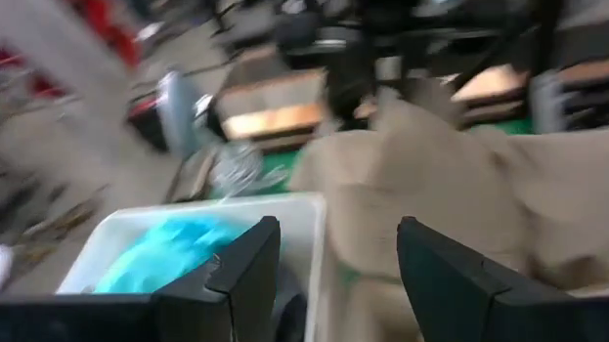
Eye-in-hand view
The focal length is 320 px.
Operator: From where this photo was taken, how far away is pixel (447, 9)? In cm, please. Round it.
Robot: 24 centimetres
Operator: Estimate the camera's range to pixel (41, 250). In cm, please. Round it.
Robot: 227 centimetres
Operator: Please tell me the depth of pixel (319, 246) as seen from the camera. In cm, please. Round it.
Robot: 36 centimetres
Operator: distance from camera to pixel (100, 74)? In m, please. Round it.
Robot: 2.90 metres
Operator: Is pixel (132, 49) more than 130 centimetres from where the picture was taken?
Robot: yes
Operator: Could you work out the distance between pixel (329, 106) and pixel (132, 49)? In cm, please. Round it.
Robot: 306 centimetres
